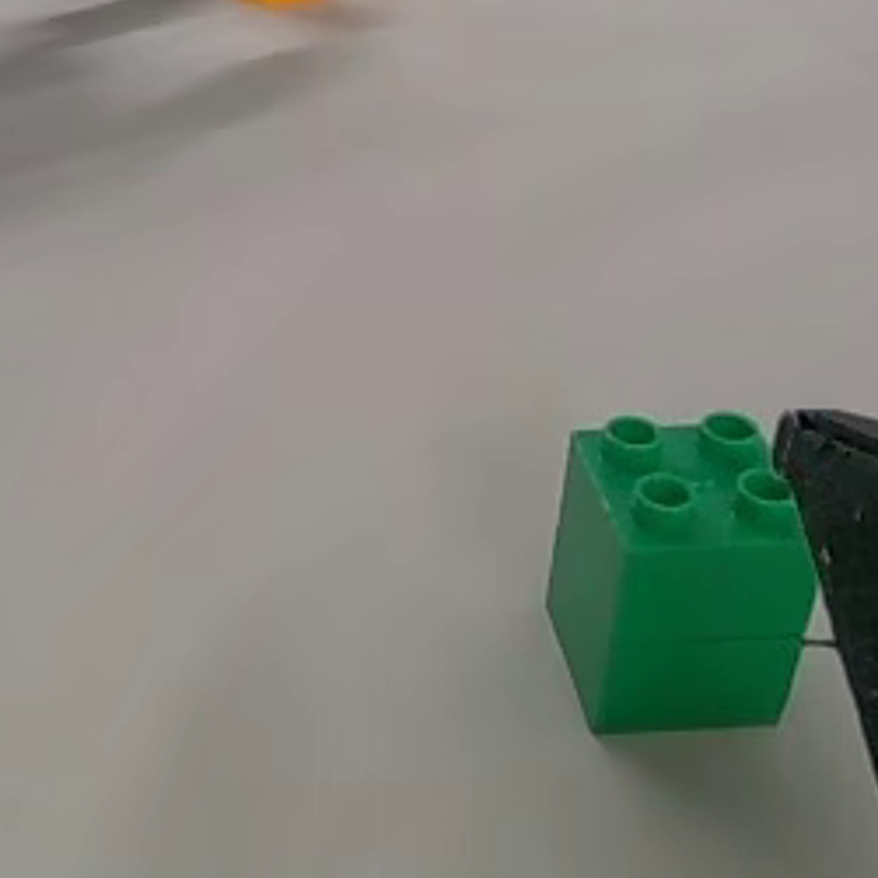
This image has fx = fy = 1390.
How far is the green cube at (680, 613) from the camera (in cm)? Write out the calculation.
Physical size ≈ 4.7 cm
Opposite edges: (674, 429), (685, 727)
Size in the image = √((685 − 674)² + (727 − 429)²) = 298 px
Depth = focal length × physical size / size in the image = 1390 × 4.7 / 298 = 21.9 cm
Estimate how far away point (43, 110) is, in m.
0.44
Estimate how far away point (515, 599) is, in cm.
24.4
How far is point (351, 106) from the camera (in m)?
0.44
